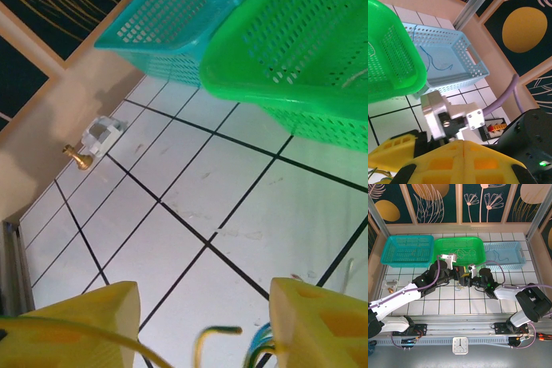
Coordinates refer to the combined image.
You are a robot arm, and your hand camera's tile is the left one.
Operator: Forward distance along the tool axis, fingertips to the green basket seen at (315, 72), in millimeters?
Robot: 249mm
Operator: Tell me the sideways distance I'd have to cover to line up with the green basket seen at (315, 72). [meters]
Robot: 0.112m right
